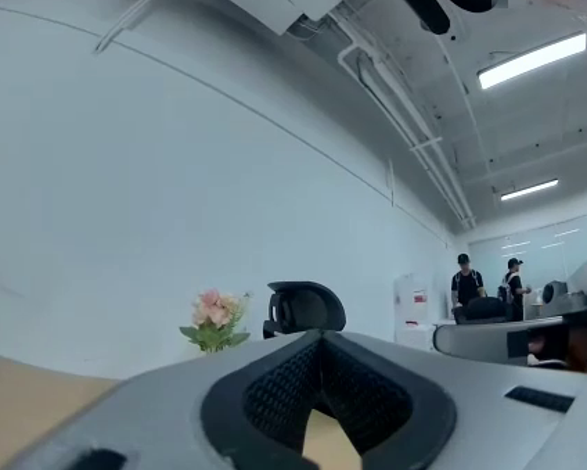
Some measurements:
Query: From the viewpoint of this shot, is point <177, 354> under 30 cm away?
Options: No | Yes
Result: No
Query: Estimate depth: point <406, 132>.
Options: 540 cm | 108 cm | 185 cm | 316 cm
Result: 185 cm
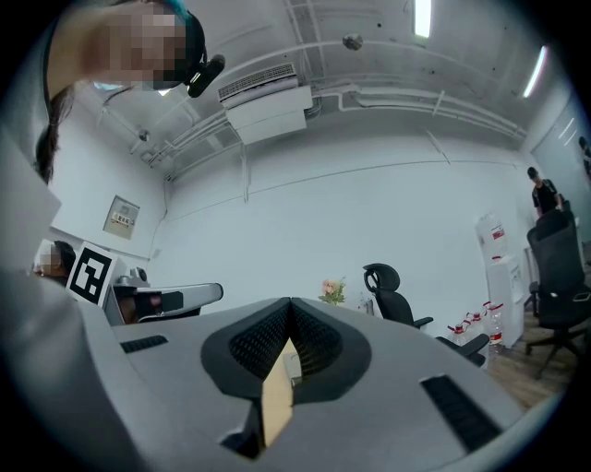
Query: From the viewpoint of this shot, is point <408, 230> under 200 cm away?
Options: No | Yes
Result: Yes
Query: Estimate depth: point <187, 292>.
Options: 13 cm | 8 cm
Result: 13 cm
